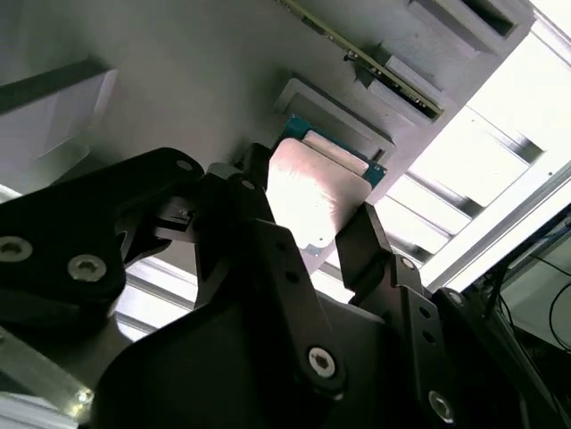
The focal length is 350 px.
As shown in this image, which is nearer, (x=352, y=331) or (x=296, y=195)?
(x=352, y=331)

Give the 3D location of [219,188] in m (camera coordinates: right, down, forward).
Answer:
(-0.021, -0.008, 0.115)

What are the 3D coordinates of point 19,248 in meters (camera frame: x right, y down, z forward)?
(-0.048, 0.007, 0.063)

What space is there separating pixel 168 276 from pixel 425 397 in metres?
0.195

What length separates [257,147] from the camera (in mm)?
145

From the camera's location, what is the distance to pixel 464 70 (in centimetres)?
15.3

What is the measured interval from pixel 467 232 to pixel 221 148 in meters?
0.148

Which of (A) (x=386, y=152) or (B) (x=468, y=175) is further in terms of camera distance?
(B) (x=468, y=175)

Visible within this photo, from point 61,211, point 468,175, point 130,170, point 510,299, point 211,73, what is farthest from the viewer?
point 510,299

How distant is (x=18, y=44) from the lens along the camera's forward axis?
6.07 inches

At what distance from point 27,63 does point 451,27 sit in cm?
18.4

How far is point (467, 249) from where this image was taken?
0.212 meters

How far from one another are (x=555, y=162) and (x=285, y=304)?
18.3cm

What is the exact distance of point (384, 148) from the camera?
0.529ft

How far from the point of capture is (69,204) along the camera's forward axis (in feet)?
0.254

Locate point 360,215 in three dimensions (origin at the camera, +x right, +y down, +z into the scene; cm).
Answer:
(3.2, 0.2, 15.0)

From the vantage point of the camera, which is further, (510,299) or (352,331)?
(510,299)

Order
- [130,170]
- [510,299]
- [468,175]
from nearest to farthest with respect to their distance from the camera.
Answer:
1. [130,170]
2. [468,175]
3. [510,299]

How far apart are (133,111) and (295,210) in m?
0.092

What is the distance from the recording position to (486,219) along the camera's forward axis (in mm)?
201

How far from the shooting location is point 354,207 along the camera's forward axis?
15.2 centimetres

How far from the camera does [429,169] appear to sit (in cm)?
18.6

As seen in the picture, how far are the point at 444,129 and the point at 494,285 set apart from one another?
0.986 metres
